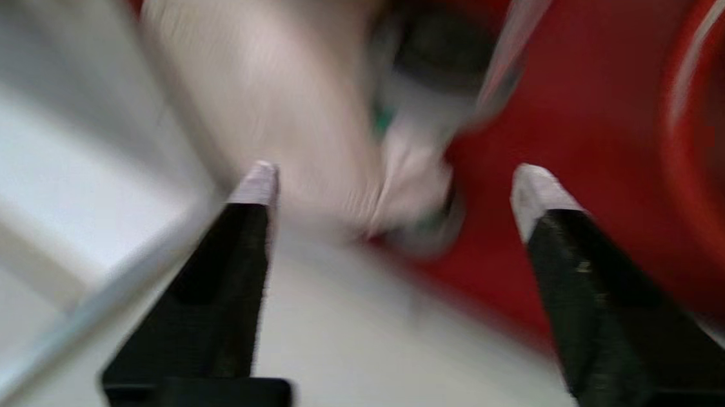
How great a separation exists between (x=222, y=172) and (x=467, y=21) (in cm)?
25.7

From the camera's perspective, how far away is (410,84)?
0.952 feet

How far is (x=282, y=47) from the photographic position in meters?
0.263

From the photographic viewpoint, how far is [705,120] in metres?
0.210

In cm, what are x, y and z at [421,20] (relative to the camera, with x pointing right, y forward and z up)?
(4.4, 30.5, 13.5)

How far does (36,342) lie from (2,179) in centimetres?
27.0

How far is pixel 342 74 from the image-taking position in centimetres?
29.3

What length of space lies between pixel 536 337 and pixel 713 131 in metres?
0.296

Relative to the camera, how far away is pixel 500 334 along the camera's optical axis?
17.76 inches

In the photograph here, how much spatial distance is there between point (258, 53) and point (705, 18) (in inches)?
8.90

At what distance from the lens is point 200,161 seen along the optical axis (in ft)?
1.281

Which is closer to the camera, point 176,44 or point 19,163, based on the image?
point 176,44

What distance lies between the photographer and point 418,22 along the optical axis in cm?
30.6

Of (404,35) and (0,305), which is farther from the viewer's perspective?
(0,305)

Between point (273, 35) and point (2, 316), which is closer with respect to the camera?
point (273, 35)

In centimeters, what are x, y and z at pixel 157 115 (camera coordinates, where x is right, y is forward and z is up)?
(-17.1, 34.8, 7.4)

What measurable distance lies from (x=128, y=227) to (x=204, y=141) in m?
0.274

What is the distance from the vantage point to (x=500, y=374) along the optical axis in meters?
0.439

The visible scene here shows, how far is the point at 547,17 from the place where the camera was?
268 millimetres

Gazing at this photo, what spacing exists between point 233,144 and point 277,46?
118 mm

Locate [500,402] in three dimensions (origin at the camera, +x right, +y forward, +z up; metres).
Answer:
(0.141, 0.428, -0.203)
